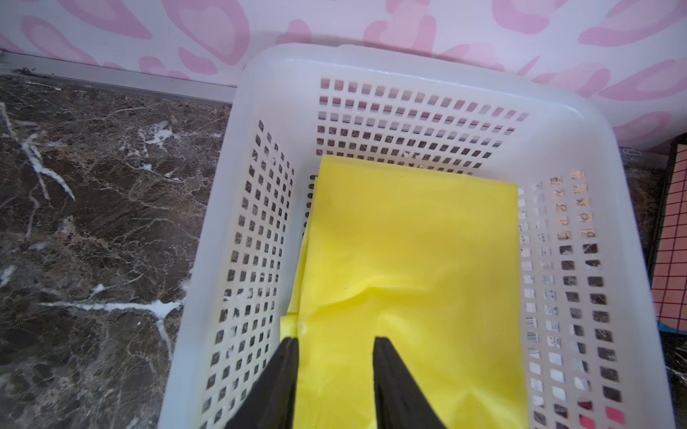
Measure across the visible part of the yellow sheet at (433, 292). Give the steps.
Actual size ≈ 17.4 cm
Edge pixels: (294, 292), (519, 292)
Size in the image = 519 − 294 = 225 px
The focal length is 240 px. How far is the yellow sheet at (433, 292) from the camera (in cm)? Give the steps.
Depth = focal length × actual size / size in the image = 240 × 17.4 / 225 = 18.6 cm
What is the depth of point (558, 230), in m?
0.180
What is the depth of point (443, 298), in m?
0.183
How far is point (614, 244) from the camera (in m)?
0.147
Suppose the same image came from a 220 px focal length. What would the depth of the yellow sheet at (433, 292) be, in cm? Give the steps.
Depth = focal length × actual size / size in the image = 220 × 17.4 / 225 = 17.0 cm
